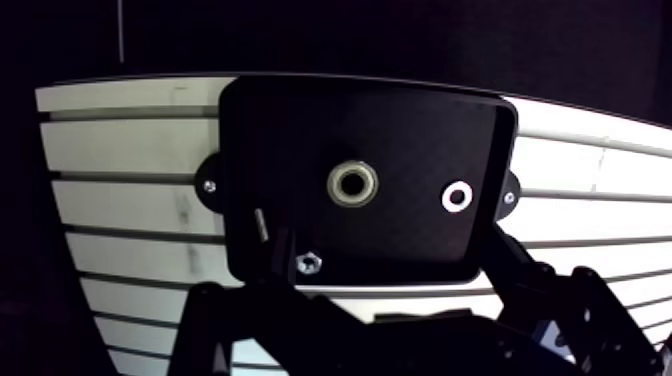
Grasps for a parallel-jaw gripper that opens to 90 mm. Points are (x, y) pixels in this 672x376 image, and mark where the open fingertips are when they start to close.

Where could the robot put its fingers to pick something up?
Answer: [[313, 193], [389, 168]]

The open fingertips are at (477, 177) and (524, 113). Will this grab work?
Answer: No

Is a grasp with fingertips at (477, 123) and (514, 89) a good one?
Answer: Yes

